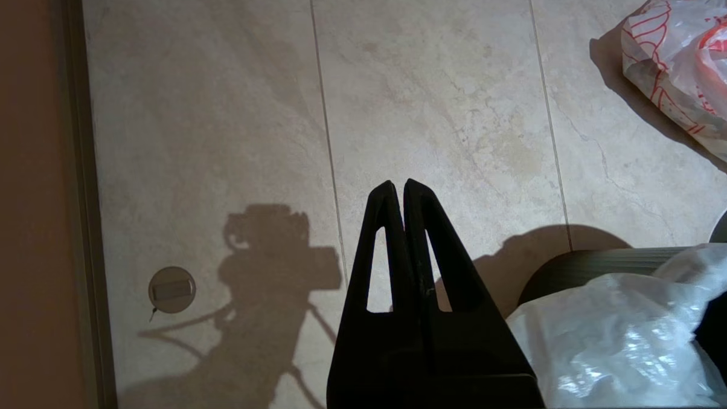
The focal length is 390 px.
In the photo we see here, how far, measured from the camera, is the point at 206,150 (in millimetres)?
525

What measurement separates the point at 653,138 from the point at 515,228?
23.2cm

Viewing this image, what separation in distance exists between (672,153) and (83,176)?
2.546ft

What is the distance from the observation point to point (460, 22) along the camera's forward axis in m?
0.557

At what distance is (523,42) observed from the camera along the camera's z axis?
0.554 meters

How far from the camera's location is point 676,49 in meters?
0.436

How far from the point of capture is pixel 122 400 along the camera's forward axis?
0.491 meters

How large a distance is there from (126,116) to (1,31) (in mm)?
142

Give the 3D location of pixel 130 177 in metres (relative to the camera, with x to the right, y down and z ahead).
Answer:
(-0.306, -0.035, 0.516)

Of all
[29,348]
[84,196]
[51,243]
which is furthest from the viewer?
[84,196]

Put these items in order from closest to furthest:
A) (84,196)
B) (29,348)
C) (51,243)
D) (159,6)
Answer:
(29,348) < (51,243) < (84,196) < (159,6)

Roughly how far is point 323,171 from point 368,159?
61 millimetres

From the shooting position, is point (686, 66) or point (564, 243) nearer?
point (686, 66)

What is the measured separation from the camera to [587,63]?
1.808 ft

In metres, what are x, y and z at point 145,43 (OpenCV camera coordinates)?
(-0.297, -0.218, 0.537)

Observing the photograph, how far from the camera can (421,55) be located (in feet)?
1.804

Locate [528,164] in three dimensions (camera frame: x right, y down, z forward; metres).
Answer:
(0.221, -0.055, 0.532)

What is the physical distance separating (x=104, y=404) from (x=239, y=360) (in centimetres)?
16.8

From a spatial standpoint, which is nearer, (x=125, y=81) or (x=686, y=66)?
(x=686, y=66)

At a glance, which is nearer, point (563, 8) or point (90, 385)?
point (90, 385)

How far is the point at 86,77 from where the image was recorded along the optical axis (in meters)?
0.521

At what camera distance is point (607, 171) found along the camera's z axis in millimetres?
532

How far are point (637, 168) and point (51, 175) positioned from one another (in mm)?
731
